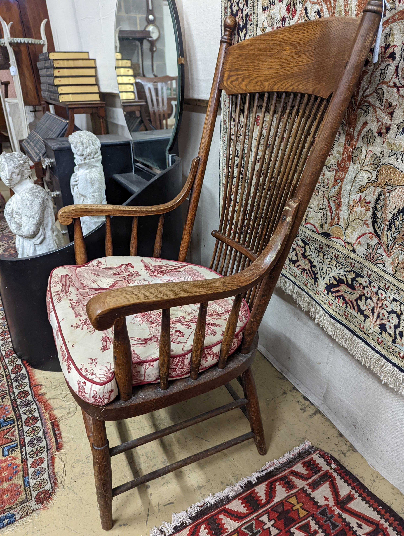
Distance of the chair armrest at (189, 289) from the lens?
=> 82.9cm
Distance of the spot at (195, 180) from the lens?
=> 129.7cm
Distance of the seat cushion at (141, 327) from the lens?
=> 99.0cm
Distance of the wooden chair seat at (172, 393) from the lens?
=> 94.2cm
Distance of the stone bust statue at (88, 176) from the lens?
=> 184.2cm
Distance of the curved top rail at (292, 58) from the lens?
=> 101.8cm
